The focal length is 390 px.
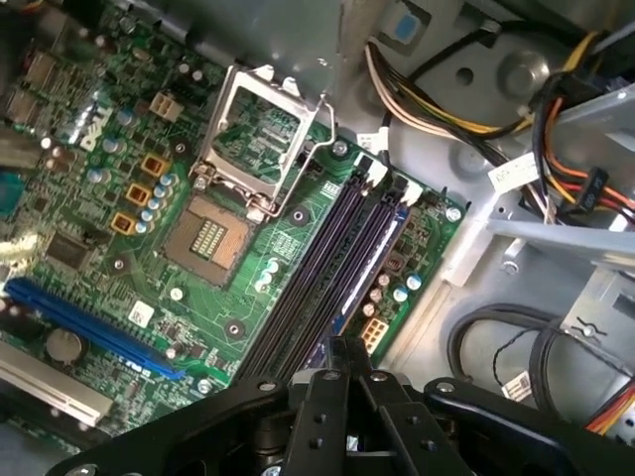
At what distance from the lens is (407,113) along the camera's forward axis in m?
0.210

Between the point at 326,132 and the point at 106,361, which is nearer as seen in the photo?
the point at 326,132

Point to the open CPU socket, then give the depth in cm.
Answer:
[253,139], 21.3 cm

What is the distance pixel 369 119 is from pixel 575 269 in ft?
0.465

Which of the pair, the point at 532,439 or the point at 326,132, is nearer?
the point at 532,439

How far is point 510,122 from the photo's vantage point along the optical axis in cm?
22.1

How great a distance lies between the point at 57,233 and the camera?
218mm

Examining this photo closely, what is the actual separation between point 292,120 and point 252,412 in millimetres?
156

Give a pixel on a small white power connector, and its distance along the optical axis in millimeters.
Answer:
[374, 332], 212 millimeters

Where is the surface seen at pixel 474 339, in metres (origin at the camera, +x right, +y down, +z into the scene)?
(0.096, 0.060, 0.240)

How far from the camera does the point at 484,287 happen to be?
0.772 ft

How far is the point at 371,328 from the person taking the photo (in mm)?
214

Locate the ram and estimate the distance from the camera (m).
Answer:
(376,253), 0.197 m

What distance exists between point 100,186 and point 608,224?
0.284 metres

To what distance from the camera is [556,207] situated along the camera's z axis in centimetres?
19.4

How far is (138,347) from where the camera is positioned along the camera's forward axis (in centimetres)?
21.9

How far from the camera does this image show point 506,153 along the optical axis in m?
0.218

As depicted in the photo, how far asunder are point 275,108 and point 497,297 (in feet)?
0.558

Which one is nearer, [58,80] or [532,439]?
[532,439]

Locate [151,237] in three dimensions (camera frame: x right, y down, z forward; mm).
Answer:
(-94, -3, 219)
